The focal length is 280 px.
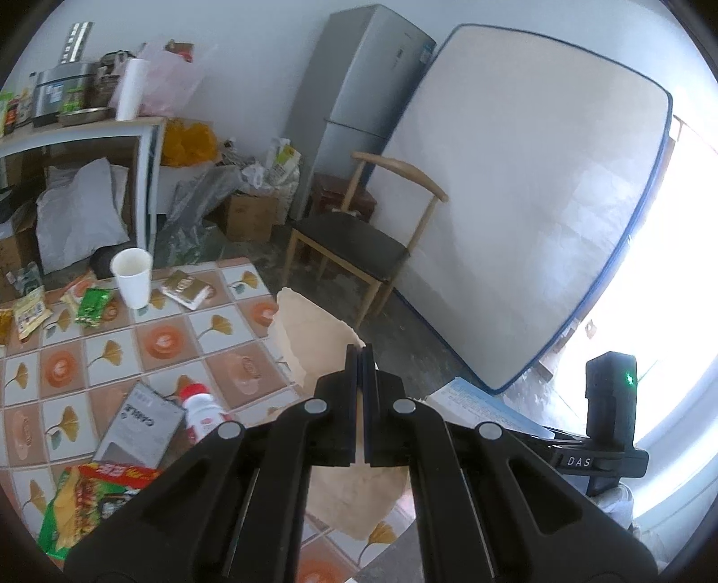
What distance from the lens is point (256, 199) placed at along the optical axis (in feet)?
4.508

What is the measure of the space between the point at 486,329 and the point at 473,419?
1.150 m

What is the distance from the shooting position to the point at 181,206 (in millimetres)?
1166

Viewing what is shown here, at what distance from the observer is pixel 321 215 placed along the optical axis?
42.77 inches

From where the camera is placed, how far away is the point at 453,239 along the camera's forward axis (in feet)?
4.371

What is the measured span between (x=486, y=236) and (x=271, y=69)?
6.068ft

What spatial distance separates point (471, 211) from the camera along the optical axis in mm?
1247

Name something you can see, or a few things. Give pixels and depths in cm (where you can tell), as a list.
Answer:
- red cap [194,391]: 26.6 cm
- leaning mattress [515,215]: 109.2 cm
- colourful packet [90,502]
- white paper cup [133,276]: 31.2 cm
- fridge [359,103]: 145.4 cm
- crumpled beige paper napkin [313,340]

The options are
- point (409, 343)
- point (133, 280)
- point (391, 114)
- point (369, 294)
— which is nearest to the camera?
point (133, 280)

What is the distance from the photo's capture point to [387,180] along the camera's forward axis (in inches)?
64.54

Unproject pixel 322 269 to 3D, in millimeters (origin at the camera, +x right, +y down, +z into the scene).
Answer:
(-196, -78, 1405)

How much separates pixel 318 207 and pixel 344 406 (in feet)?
4.417

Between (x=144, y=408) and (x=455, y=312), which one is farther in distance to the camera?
(x=455, y=312)

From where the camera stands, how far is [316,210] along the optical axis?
1352 mm

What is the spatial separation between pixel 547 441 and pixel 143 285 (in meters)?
0.539

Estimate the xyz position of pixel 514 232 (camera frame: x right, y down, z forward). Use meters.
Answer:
(0.704, -0.239, 1.102)

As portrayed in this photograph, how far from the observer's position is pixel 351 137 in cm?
159.8

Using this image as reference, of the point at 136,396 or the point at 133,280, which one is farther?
the point at 133,280
